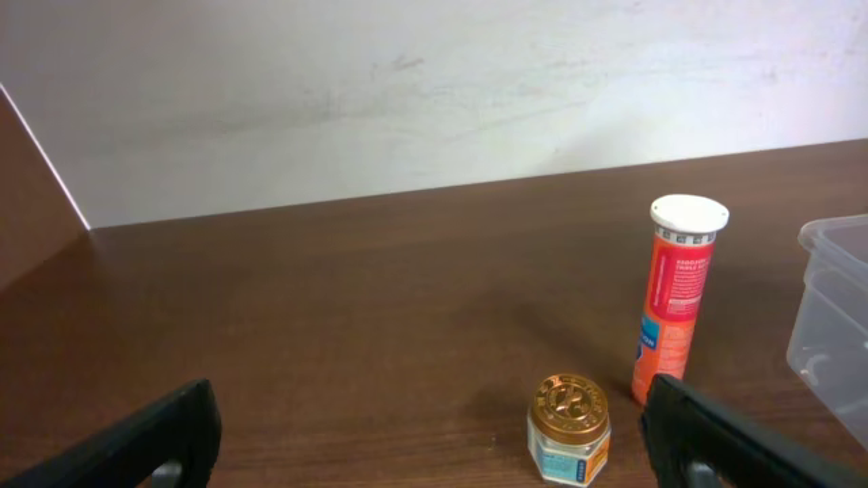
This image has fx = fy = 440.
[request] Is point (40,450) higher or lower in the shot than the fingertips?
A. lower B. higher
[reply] A. lower
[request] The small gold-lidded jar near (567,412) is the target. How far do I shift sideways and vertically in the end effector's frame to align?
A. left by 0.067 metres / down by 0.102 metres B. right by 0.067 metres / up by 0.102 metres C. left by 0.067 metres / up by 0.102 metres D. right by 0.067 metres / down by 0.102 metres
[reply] D. right by 0.067 metres / down by 0.102 metres
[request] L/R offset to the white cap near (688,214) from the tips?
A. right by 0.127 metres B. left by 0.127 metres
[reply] A. right by 0.127 metres
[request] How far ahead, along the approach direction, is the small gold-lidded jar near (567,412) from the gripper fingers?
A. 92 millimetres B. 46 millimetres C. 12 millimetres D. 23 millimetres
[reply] A. 92 millimetres
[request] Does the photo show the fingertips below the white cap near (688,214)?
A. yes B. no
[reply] A. yes
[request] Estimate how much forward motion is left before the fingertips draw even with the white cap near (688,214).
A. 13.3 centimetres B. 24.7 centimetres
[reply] A. 13.3 centimetres
